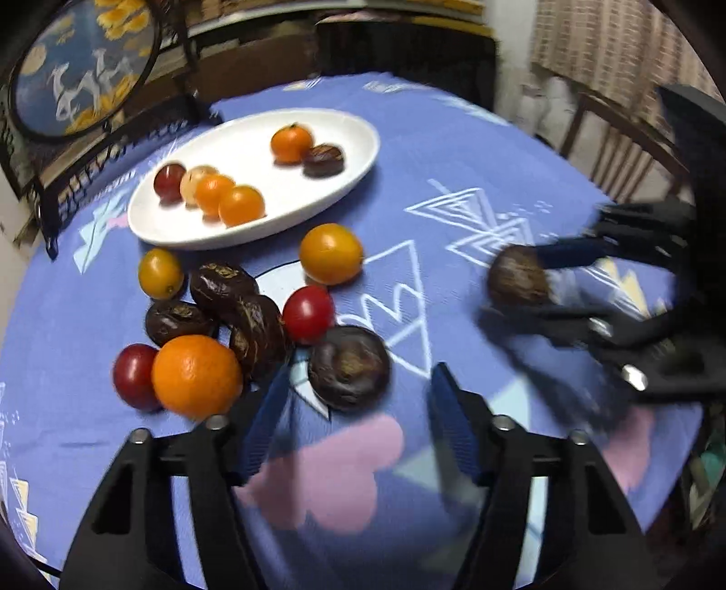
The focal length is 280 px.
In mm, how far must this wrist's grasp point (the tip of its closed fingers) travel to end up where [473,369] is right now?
63

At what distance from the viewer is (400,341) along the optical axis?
151 millimetres

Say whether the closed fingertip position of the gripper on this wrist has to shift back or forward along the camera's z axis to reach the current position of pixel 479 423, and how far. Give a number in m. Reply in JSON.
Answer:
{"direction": "back", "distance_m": 0.054}

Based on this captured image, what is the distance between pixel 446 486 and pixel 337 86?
2.134 feet

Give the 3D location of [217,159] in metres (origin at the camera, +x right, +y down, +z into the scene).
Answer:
(-0.172, -0.169, 0.277)

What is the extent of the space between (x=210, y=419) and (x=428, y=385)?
10.4 centimetres

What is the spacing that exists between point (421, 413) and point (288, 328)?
3.06 inches

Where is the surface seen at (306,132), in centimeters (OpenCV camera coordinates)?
(-5.1, -16.2, 23.5)

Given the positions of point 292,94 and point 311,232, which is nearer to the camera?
point 311,232

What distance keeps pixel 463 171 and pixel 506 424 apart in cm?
25.7

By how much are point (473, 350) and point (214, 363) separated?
0.433ft

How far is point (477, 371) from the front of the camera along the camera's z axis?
0.138 m

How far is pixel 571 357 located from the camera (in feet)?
0.446

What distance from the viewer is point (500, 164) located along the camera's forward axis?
263mm

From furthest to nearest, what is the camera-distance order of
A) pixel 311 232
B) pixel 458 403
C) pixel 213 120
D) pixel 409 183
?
pixel 213 120
pixel 409 183
pixel 311 232
pixel 458 403

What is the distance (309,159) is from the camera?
224 mm

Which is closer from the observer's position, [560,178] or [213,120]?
[560,178]

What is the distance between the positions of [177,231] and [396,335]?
19.9cm

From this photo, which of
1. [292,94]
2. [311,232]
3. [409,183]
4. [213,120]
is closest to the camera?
[311,232]

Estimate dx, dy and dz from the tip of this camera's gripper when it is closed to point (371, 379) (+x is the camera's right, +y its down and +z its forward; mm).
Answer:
(6, -1, -16)

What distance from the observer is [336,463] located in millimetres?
114

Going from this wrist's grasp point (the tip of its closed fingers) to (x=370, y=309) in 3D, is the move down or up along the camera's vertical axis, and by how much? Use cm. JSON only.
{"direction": "up", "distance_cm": 2.8}

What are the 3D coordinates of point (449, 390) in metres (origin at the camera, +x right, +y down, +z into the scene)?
(0.035, 0.035, 0.099)

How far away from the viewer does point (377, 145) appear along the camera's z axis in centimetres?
21.6

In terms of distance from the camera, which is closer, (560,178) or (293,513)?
(293,513)

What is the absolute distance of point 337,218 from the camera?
21.1 centimetres

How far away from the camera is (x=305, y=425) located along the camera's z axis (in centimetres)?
12.5
